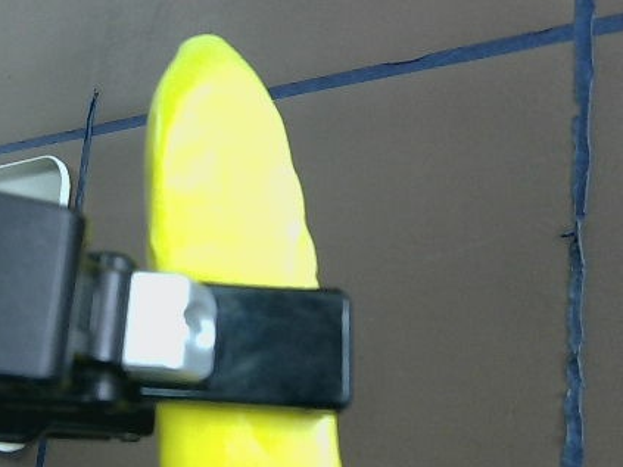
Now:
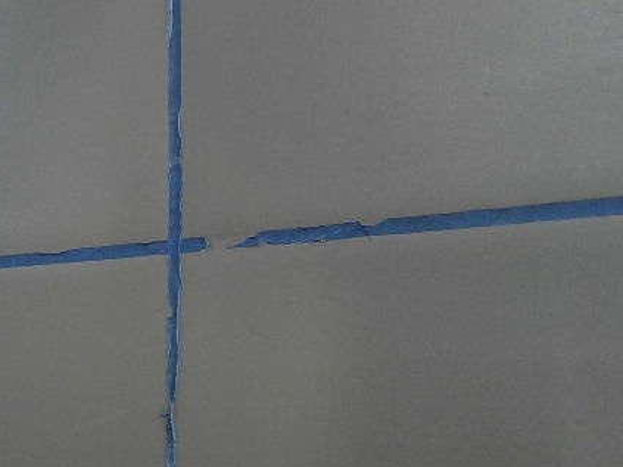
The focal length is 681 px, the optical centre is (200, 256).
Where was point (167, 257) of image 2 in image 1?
[572, 44]
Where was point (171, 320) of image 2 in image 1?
[579, 119]
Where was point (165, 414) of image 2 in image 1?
[569, 233]
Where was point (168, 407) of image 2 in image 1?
[574, 225]
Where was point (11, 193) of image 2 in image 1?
[352, 4]
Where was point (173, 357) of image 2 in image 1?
[581, 164]
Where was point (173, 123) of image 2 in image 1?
out of view
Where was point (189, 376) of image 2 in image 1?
[607, 185]
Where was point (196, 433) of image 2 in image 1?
[618, 255]
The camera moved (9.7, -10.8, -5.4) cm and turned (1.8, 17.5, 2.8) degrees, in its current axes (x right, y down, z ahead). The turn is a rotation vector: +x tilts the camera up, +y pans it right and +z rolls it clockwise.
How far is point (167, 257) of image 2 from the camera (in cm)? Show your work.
In image 1: (572, 44)
Lens distortion: small
Corrected for the turn = (572, 44) rotated by (-1.8, -17.5, -2.8) degrees = (324, 77)
Disparity in y = 77 - 257 = -180 px
Pixels from centre = 77 - 256 = -179 px
Depth = (focal length × move down - pixels from centre × move ahead) / disparity = (681 × (-10.8) - (-179) × (-5.4)) / (-180) = (-7354.8 - 966.6) / (-180) = -8321.4 / (-180) = 46.2 cm
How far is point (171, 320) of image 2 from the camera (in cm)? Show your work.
In image 1: (579, 119)
Lens distortion: small
Corrected for the turn = (579, 119) rotated by (-1.8, -17.5, -2.8) degrees = (333, 143)
Disparity in y = 143 - 320 = -177 px
Pixels from centre = 143 - 256 = -113 px
Depth = (focal length × move down - pixels from centre × move ahead) / disparity = (681 × (-10.8) - (-113) × (-5.4)) / (-177) = (-7354.8 - 610.2) / (-177) = -7965 / (-177) = 45.0 cm
